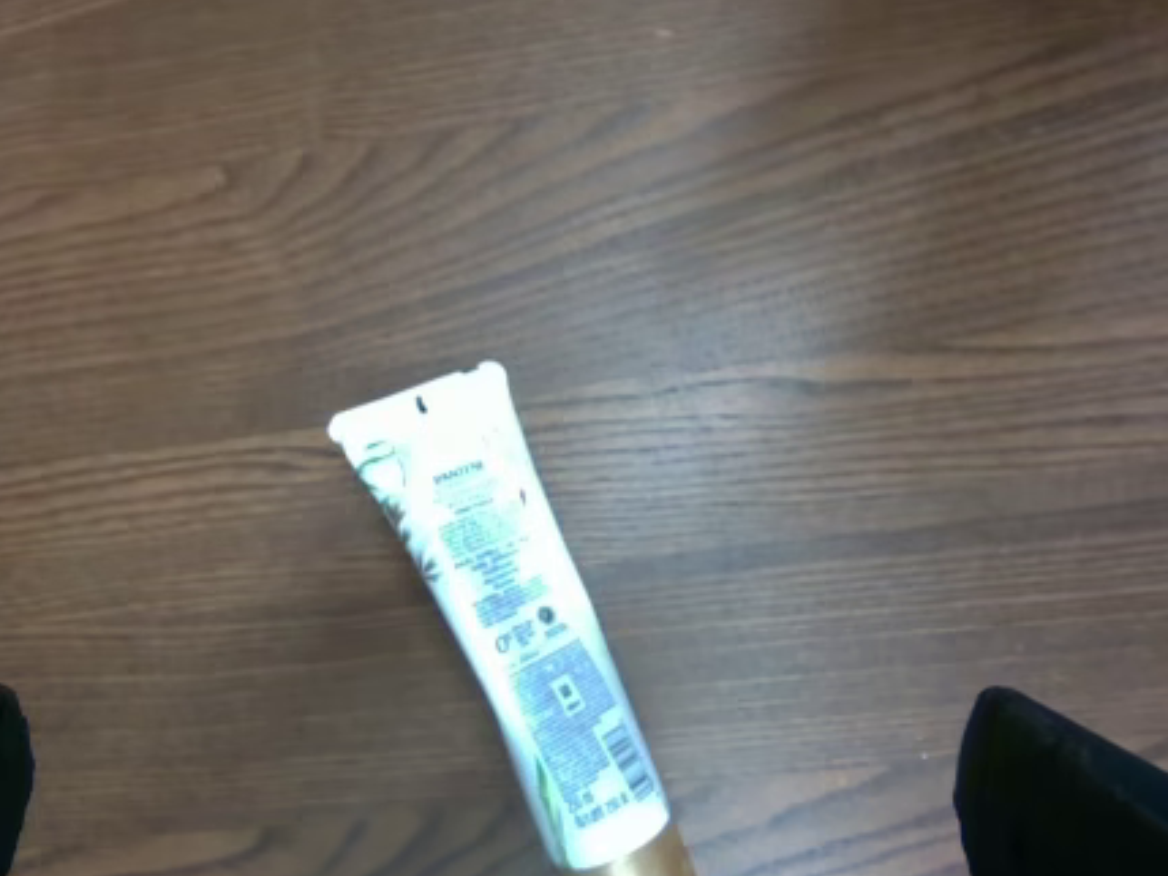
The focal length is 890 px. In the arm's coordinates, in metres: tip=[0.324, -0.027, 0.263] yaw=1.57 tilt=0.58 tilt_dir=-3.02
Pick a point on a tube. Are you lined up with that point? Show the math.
Tube: at (431, 444)
Where the gripper would land: (529, 590)
Gap right in the picture ≈ -0.038 m
Gap up in the picture ≈ 0.055 m
Picture right, in the arm's axes = (cos(yaw), sin(yaw)) = (cos(1.57), sin(1.57)) = (0.001, 1.000)
Picture up, in the arm's axes = (-sin(yaw), cos(yaw)) = (-1.000, 0.001)
Move = gap right · picture right + gap up · picture up = -0.038 · (0.001, 1.000) + 0.055 · (-1.000, 0.001) = (-0.055, -0.038) m
New position = tip + move = (0.324, -0.027) + (-0.055, -0.038) = (0.269, -0.065) m
Length of the move = √((-0.055)² + (-0.038)²) = 0.067 m
Lined up (within 0.02 m)? 0.067 ≥ 0.02, so no
